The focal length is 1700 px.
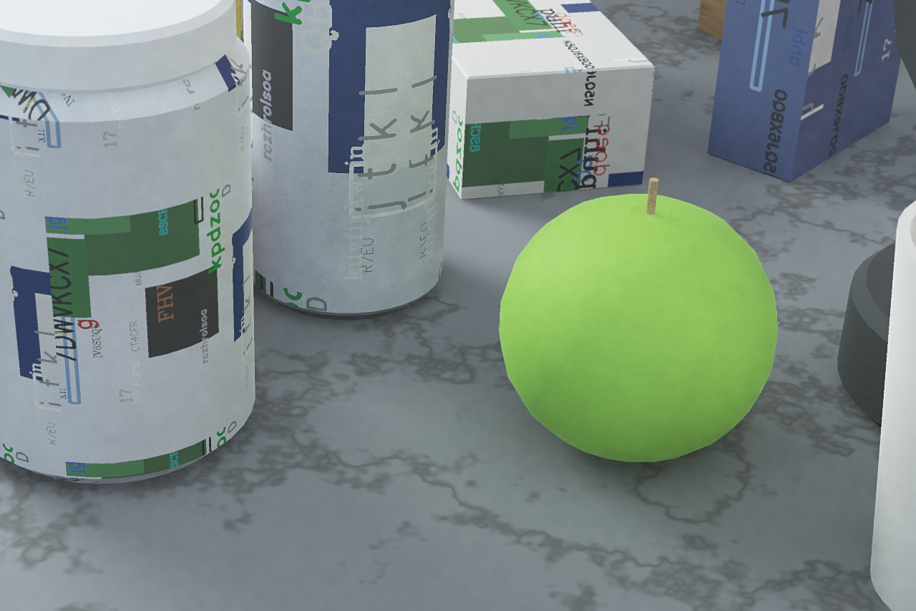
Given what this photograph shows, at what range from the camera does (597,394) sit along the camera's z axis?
456 millimetres

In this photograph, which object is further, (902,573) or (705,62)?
(705,62)

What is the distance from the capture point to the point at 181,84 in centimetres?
42.4

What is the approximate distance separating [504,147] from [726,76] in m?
0.099

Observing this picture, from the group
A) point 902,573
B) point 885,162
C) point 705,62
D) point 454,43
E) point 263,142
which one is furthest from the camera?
point 705,62

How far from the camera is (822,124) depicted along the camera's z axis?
2.184ft

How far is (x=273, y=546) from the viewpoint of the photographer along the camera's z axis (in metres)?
0.451

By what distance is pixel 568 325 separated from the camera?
455 millimetres

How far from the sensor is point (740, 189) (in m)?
0.656

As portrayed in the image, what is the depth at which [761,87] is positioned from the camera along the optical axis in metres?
0.655

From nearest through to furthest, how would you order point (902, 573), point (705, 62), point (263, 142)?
point (902, 573) → point (263, 142) → point (705, 62)

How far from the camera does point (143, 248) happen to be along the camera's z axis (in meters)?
0.433

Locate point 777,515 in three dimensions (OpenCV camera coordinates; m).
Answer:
(0.089, 0.059, 0.473)

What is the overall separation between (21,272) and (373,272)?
0.139 m

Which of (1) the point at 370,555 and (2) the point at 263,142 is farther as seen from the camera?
(2) the point at 263,142

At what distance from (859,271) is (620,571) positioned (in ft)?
0.469

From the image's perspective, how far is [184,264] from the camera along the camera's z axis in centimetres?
44.2

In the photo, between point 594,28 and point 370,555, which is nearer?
point 370,555

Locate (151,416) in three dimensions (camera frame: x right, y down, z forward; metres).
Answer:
(-0.083, 0.030, 0.458)

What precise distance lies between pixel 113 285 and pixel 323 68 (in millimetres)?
110

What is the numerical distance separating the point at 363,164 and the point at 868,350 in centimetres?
16.3

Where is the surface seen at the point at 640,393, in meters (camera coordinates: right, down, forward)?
(0.049, 0.024, 0.452)

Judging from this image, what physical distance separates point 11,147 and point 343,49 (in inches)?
4.80
